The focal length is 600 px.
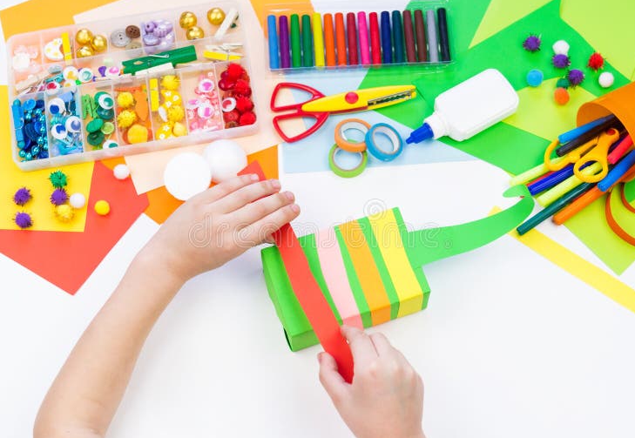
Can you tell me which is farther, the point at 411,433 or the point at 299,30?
the point at 299,30

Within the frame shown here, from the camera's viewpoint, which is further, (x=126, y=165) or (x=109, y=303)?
(x=126, y=165)

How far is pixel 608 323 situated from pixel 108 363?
25.0 inches

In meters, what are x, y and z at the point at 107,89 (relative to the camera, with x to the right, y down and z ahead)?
(-0.32, -0.20, 0.92)

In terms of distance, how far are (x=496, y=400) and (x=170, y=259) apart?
17.5 inches

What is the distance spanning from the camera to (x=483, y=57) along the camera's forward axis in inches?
36.9

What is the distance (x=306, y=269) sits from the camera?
717 mm

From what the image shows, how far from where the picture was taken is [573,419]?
74 cm

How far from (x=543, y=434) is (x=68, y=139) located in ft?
2.49

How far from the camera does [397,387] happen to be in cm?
63

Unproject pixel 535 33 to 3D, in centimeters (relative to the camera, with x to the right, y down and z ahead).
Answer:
(35, -30, 95)

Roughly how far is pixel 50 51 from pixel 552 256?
808 mm

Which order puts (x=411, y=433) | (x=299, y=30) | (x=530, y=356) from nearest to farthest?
(x=411, y=433) < (x=530, y=356) < (x=299, y=30)

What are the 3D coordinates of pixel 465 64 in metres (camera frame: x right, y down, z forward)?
(0.23, -0.24, 0.93)

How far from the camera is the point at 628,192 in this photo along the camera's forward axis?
857 millimetres

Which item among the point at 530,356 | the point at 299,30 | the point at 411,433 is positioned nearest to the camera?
the point at 411,433

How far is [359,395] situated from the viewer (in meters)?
0.63

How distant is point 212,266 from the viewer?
753 mm

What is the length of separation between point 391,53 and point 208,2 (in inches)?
12.1

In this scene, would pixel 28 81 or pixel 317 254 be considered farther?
pixel 28 81

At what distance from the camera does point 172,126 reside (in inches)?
35.1

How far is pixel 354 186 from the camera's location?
86 cm

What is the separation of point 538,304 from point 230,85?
21.2 inches
